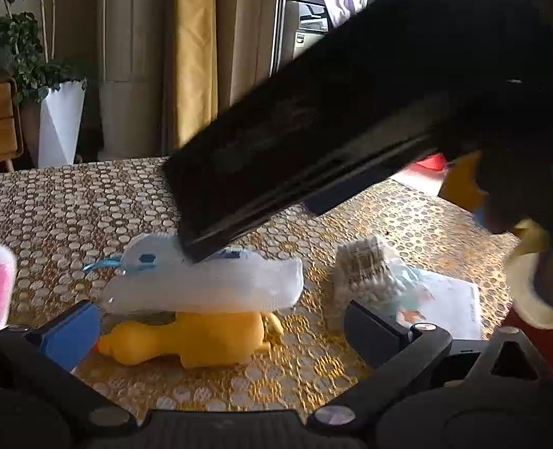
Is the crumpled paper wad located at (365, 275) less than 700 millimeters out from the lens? Yep.
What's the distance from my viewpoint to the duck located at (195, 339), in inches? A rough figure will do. 9 inches.
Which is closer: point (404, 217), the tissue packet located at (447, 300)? The tissue packet located at (447, 300).
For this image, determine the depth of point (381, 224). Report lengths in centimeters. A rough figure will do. 44 centimeters.
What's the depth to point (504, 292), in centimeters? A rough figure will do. 35 centimeters.
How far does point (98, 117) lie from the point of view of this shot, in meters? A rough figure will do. 1.56 meters.
